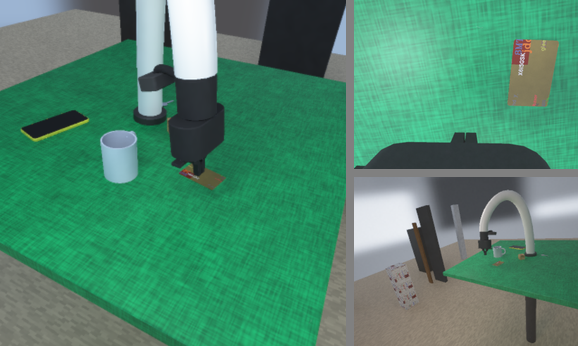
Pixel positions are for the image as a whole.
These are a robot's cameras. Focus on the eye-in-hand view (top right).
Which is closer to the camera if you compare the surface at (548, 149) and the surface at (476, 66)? the surface at (476, 66)
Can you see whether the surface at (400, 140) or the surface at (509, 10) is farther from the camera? the surface at (400, 140)
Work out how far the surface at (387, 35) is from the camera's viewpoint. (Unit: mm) 198 millimeters
